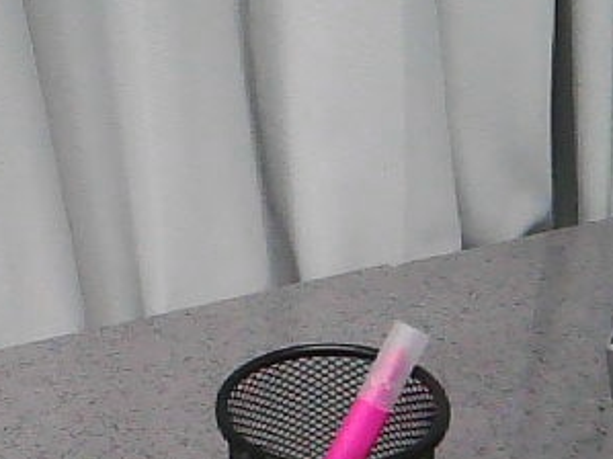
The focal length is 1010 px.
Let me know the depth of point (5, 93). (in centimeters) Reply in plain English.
The camera is separated from point (5, 93) by 56.4 cm.
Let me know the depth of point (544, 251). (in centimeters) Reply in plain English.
The camera is separated from point (544, 251) by 75.9 cm.
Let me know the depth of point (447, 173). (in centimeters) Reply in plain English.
The camera is separated from point (447, 173) by 73.0 cm.
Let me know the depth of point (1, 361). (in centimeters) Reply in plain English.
The camera is separated from point (1, 361) by 61.4 cm.
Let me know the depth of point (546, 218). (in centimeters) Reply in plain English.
The camera is separated from point (546, 218) by 83.2 cm.
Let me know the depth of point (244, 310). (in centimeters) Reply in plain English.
The camera is separated from point (244, 310) by 67.6 cm.
